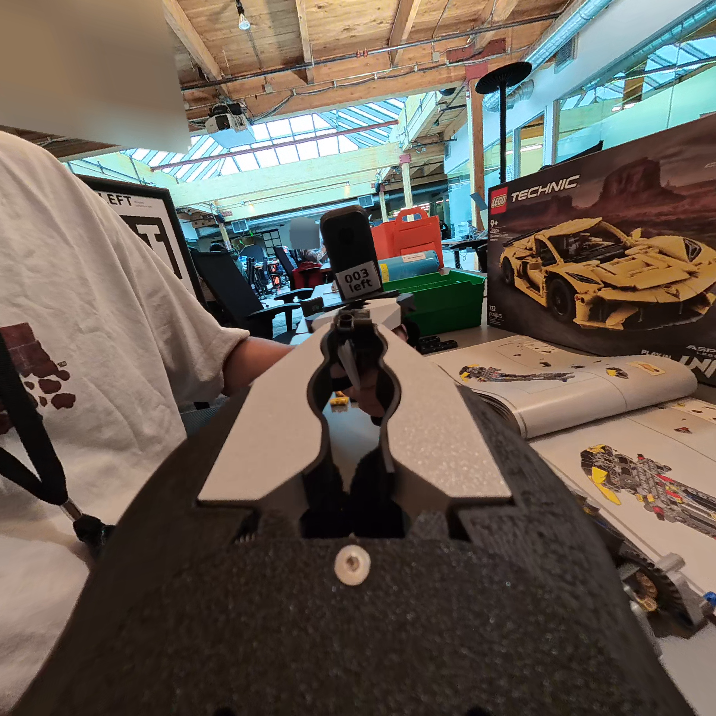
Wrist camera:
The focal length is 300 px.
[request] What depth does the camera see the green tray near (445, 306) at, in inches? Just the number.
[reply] 24.4
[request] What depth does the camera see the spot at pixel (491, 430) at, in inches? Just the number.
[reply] 3.1
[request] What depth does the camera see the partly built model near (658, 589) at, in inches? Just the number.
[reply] 6.1
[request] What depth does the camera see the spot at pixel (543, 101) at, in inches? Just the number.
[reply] 188.5
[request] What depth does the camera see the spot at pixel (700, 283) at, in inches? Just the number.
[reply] 12.2
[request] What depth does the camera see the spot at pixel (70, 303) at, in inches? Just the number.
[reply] 10.5
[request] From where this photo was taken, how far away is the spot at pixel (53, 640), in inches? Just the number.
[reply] 6.9
